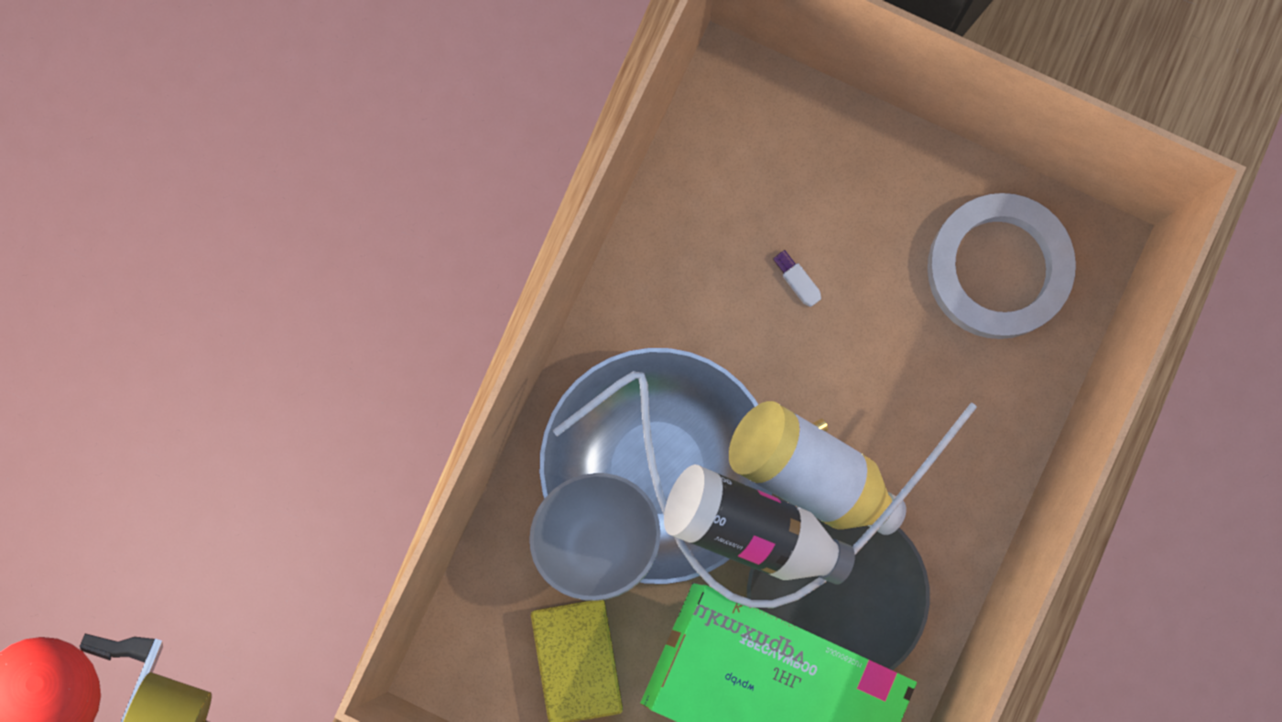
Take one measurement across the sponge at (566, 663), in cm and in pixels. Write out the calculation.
Physical size ≈ 5.7 cm
Edge pixels: (539, 668), (613, 655)
Size in pixels = √((613 - 539)² + (668 - 655)²) = 75 px
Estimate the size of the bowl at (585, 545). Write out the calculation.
Physical size ≈ 9.7 cm
Edge pixels: (548, 583), (641, 490)
Size in pixels = √((641 - 548)² + (583 - 490)²) = 132 px
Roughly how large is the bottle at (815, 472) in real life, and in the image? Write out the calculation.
Physical size ≈ 12.6 cm
Edge pixels: (738, 426), (882, 513)
Size in pixels = √((882 - 738)² + (513 - 426)²) = 168 px
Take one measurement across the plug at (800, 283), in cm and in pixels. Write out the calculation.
Physical size ≈ 4.8 cm
Edge pixels: (778, 254), (815, 302)
Size in pixels = √((815 - 778)² + (302 - 254)²) = 61 px
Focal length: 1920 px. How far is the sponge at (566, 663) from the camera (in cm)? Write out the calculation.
Distance from the camera = focal length · physical size / size in pixels = 1920 · 5.7 / 75 = 145.9 cm
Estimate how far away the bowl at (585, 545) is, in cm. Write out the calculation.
Distance from the camera = focal length · physical size / size in pixels = 1920 · 9.7 / 132 = 141.1 cm
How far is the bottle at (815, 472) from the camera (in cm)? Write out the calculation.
Distance from the camera = focal length · physical size / size in pixels = 1920 · 12.6 / 168 = 144.0 cm
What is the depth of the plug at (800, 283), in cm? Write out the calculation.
Distance from the camera = focal length · physical size / size in pixels = 1920 · 4.8 / 61 = 151.1 cm
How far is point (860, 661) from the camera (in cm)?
141.5
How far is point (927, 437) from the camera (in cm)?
151.6
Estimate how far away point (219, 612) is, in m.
2.323
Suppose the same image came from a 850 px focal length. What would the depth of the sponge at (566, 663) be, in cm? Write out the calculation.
Distance from the camera = focal length · physical size / size in pixels = 850 · 5.7 / 75 = 64.6 cm
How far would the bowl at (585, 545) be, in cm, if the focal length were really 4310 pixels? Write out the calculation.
Distance from the camera = focal length · physical size / size in pixels = 4310 · 9.7 / 132 = 316.7 cm
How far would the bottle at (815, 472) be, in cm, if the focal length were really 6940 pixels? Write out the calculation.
Distance from the camera = focal length · physical size / size in pixels = 6940 · 12.6 / 168 = 520.5 cm
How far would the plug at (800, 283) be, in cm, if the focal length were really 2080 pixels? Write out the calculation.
Distance from the camera = focal length · physical size / size in pixels = 2080 · 4.8 / 61 = 163.7 cm
